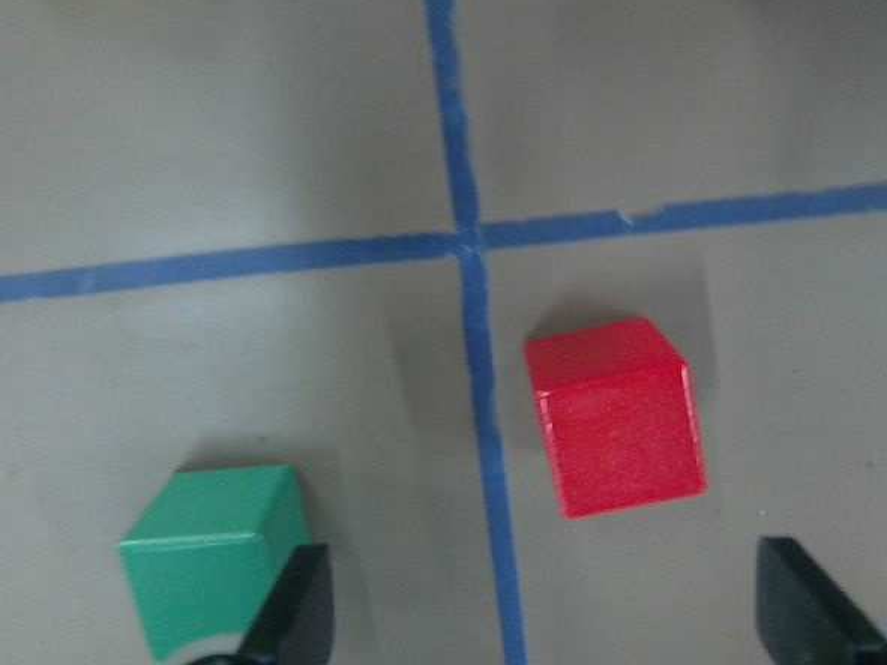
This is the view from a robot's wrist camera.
Question: Tell me the sideways distance I'd have to cover to line up with the green block at (204, 553). Measure in centimetres. Answer in a sentence.
Answer: I'd say 10.6 cm to the left.

Question: Does the extended centerline of the gripper come within 5.1 cm of the red block at (611, 383)? Reply YES or NO.
Answer: YES

Question: distance from camera to the green block at (204, 553)? Measure in centimetres. Answer in a sentence.
Answer: That's 23.1 cm.

Question: How far does the arm still need to advance before the fingertips are even with the red block at (611, 383)? Measure in centimetres. Tell me briefly.
Answer: Roughly 6.3 cm.

